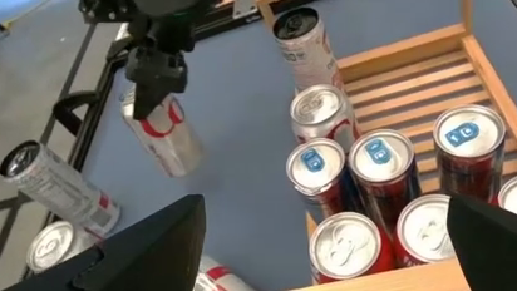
Sweeping across the image from its left edge, which of the silver-topped can at <469, 127> or the silver can at <163, 131> would the gripper draw level with first? Answer: The silver can.
Suppose a toss meant for the silver can at <163, 131> hit the silver-topped can at <469, 127> instead. Did it go wide to the left or right of the target, as seen by the camera? Answer: Right.
Which wording, farther from or closer to, turns 'the silver-topped can at <469, 127> is ___ the lens than the silver can at <163, 131>' into an incorrect statement? Answer: Farther from.
With a depth crop keeping only points farther than some threshold, which of the silver-topped can at <469, 127> or the silver can at <163, 131> could be kept while the other is removed? Answer: The silver can.
